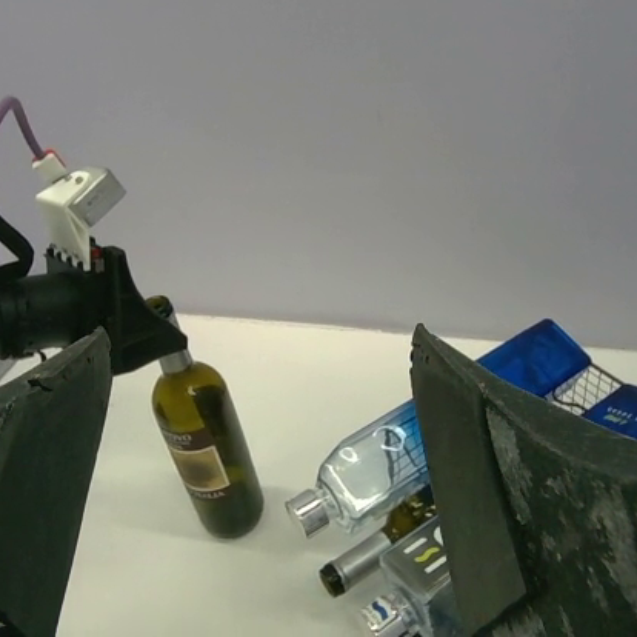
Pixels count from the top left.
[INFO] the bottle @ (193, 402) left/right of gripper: left
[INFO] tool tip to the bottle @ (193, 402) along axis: 7.2 in
